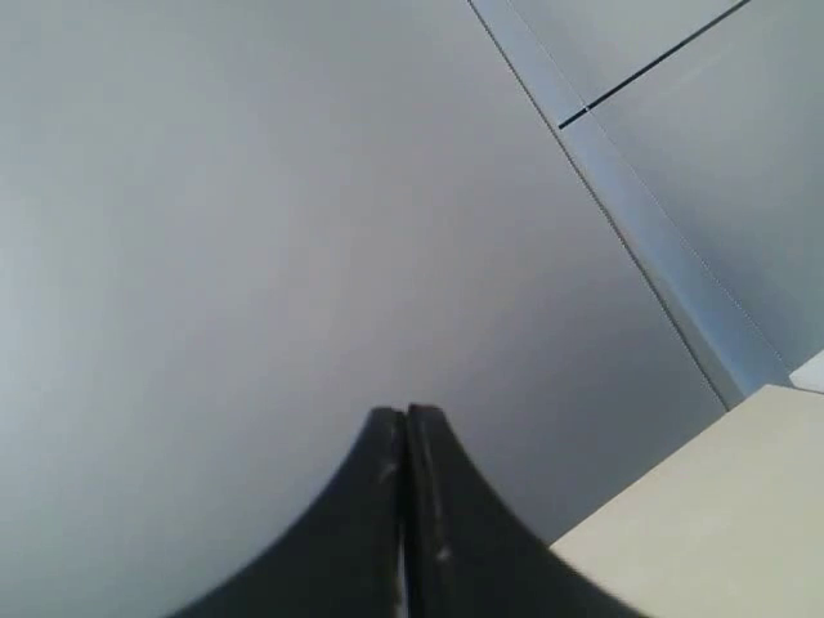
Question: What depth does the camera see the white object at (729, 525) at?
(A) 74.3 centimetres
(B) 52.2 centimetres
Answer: B

